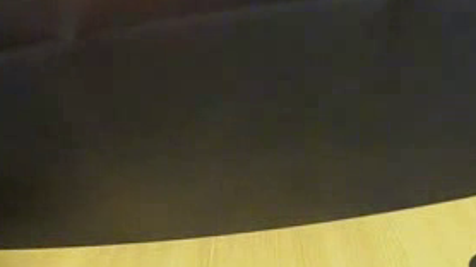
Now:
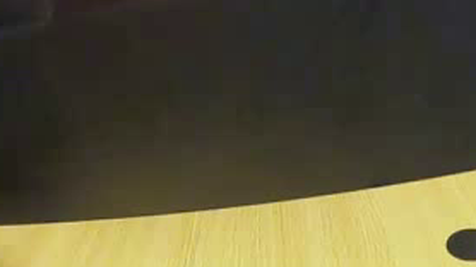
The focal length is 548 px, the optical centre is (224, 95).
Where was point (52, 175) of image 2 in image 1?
[68, 197]
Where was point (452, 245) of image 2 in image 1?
[475, 266]
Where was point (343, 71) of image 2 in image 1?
[367, 92]
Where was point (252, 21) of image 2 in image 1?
[278, 42]
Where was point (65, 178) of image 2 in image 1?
[82, 201]
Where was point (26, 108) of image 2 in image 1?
[44, 129]
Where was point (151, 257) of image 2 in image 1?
out of view
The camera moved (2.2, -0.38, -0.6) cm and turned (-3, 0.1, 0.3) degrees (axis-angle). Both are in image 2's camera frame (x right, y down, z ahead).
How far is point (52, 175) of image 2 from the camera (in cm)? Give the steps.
In image 1: (68, 197)
Lens distortion: too large to triangulate
Depth by eye ~ 60.5 cm
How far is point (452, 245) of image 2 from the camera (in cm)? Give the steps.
In image 1: (475, 266)
Lens distortion: too large to triangulate
Depth by eye ~ 50.6 cm
